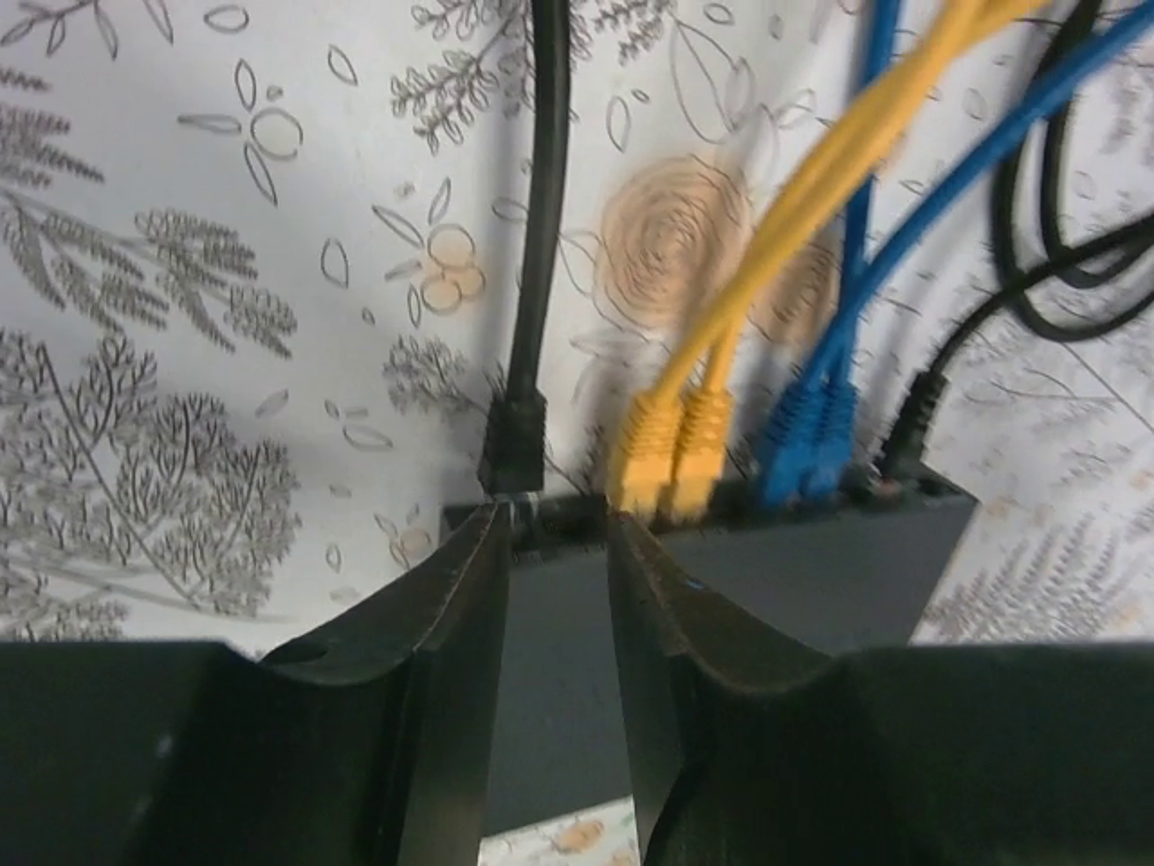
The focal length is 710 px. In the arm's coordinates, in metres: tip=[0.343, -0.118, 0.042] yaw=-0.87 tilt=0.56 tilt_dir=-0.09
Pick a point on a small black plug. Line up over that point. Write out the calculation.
Small black plug: pixel (511, 469)
Where the gripper would land: (530, 490)
Gap right in the picture ≈ -0.004 m
Gap up in the picture ≈ 0.006 m
Picture right, in the arm's axes = (cos(yaw), sin(yaw)) = (cos(-0.87), sin(-0.87)) = (0.645, -0.764)
Picture up, in the arm's axes = (-sin(yaw), cos(yaw)) = (0.764, 0.645)
Move = gap right × picture right + gap up × picture up = -0.004 × (0.645, -0.764) + 0.006 × (0.764, 0.645) = (0.002, 0.007) m
Goal = tip + move = (0.343, -0.118) + (0.002, 0.007) = (0.345, -0.111) m
Length of the move = √(0.002² + 0.007²) = 0.007 m
Already lined up (within 0.02 m)? 0.007 < 0.02, so yes
